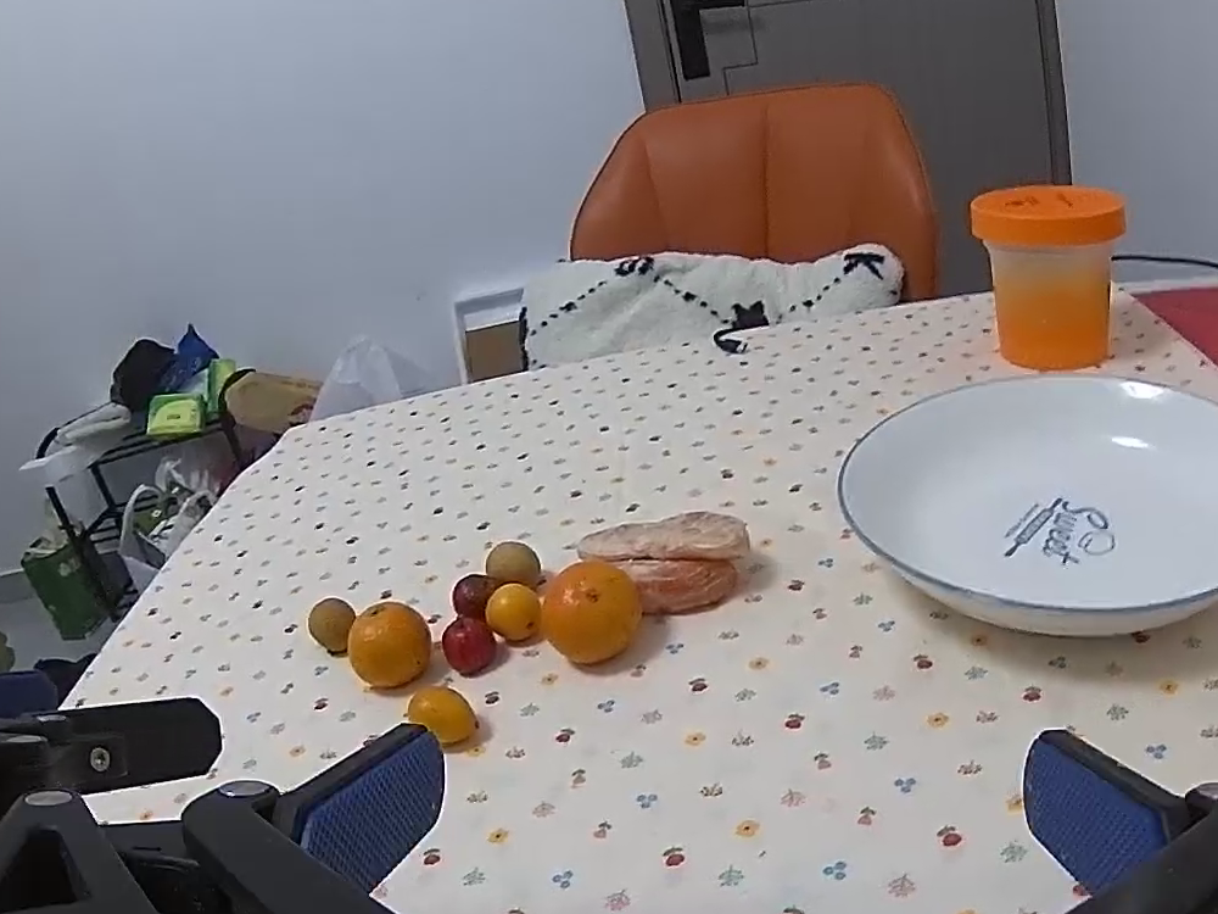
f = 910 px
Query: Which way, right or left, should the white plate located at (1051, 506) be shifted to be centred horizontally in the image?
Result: left
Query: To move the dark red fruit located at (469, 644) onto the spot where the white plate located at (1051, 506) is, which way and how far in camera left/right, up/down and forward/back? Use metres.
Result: 0.261 m right; 0.059 m up; 0.033 m forward
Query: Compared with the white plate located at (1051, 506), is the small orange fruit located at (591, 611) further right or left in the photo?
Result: left
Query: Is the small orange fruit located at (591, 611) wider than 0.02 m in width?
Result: yes
